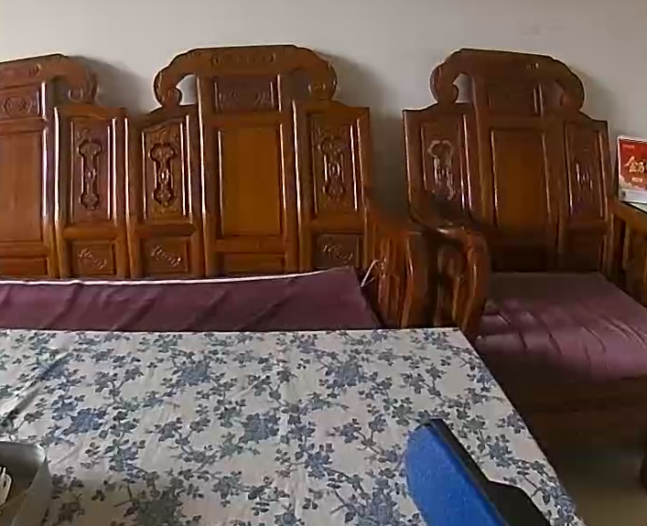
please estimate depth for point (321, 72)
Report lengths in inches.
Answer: Approximately 60.5 inches
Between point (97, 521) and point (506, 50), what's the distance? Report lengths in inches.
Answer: Approximately 64.9 inches
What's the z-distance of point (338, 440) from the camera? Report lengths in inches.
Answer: Approximately 26.6 inches
